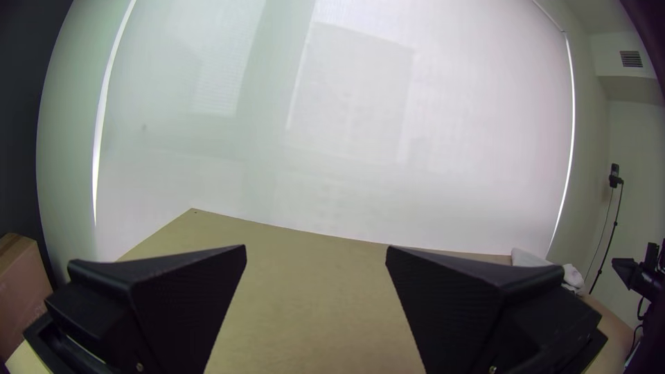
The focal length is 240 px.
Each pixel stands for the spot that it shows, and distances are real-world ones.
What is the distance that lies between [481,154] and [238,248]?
0.74m

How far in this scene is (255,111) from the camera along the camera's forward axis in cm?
53.0

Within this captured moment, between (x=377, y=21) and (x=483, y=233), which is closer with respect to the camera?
(x=377, y=21)

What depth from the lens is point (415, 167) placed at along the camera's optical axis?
584 millimetres

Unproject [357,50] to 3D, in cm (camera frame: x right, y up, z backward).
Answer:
(10.1, 34.8, -52.2)

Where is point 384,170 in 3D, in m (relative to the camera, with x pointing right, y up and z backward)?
(0.167, 0.049, -0.578)

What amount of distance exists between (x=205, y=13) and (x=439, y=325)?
29.48 inches

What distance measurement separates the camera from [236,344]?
0.660 ft

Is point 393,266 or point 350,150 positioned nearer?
point 393,266

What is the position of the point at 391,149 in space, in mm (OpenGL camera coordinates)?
(185, 101, -571)

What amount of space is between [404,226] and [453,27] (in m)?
0.63

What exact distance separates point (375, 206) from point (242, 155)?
348 mm

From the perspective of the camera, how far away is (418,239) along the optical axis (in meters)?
0.61

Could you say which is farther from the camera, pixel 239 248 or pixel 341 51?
pixel 341 51

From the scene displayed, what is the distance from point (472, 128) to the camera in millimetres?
579

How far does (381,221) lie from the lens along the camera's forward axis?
0.60 m

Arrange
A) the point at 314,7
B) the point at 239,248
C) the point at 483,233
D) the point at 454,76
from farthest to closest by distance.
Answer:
the point at 483,233 → the point at 454,76 → the point at 314,7 → the point at 239,248

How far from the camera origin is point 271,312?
0.886 ft

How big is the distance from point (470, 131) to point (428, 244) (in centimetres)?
35.0

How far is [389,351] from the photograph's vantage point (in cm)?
22.5

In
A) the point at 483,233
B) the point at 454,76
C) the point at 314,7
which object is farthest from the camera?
the point at 483,233

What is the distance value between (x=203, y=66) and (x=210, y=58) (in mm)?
29

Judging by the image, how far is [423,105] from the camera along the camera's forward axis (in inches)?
21.98
